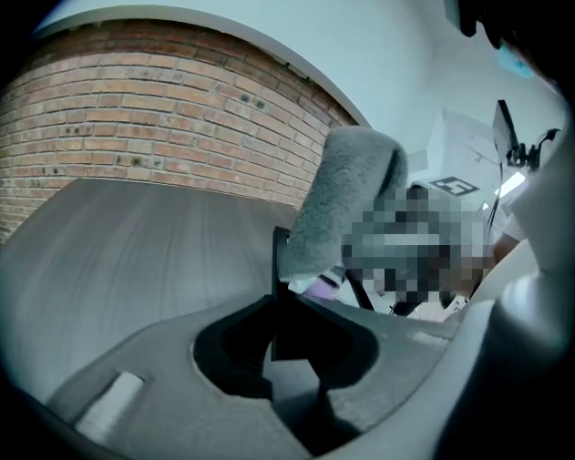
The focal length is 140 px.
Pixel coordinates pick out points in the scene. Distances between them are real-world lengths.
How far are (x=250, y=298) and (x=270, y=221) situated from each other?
0.375m

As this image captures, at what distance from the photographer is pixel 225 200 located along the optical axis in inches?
23.26

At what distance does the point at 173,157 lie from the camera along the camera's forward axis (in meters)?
0.444

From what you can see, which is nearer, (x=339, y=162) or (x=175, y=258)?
(x=339, y=162)

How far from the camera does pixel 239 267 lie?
33.0 cm

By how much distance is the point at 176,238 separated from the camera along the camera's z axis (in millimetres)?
306

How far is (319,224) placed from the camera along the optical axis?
0.097 meters

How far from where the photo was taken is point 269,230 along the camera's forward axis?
0.536m

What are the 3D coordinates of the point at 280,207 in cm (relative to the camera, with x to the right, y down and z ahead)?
(-4.3, -13.5, 80.5)

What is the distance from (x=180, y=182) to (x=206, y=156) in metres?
0.170

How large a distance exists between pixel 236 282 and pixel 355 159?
1.023 feet

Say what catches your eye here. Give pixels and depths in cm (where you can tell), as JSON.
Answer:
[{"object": "cloth", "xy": [346, 202], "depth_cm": 9.2}, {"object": "brick wall", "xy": [134, 133]}]

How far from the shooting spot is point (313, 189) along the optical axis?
0.335 feet

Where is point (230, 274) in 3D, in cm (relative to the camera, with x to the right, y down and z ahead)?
(-13.3, 10.4, 30.0)

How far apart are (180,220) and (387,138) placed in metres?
0.499

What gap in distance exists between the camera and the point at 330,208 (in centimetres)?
9.4

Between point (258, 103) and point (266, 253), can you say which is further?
point (258, 103)

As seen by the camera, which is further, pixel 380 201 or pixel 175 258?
pixel 175 258
